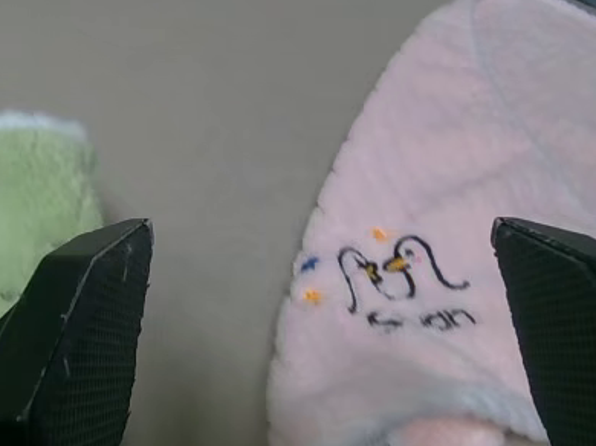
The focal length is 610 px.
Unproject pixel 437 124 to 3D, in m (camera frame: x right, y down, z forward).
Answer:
(0.072, -0.051, 0.314)

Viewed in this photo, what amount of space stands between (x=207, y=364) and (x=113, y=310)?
4.54 inches

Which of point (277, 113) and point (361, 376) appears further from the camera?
point (277, 113)

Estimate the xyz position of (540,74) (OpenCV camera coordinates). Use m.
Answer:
(0.155, -0.096, 0.389)

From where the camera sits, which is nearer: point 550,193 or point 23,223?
point 23,223

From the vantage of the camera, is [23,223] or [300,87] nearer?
[23,223]

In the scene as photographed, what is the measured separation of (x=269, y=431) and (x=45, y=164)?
10.4cm

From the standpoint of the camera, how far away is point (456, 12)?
0.439 m

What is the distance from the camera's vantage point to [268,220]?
250 millimetres

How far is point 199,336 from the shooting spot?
7.99 inches

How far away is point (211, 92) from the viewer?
1.051ft

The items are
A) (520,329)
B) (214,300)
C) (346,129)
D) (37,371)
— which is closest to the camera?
(37,371)

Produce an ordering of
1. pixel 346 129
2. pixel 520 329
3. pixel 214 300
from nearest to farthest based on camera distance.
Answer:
1. pixel 520 329
2. pixel 214 300
3. pixel 346 129

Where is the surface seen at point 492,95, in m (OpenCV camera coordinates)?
(0.110, -0.073, 0.344)

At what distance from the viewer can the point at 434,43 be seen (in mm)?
396

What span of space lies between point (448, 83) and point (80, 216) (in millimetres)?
250

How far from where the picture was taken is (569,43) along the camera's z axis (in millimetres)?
437

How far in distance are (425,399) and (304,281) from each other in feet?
0.193

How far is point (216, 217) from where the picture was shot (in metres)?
0.248

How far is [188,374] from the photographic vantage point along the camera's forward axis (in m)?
0.192

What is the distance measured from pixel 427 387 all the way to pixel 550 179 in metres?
0.144

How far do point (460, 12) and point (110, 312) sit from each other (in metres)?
0.419

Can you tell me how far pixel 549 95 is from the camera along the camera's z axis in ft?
1.196
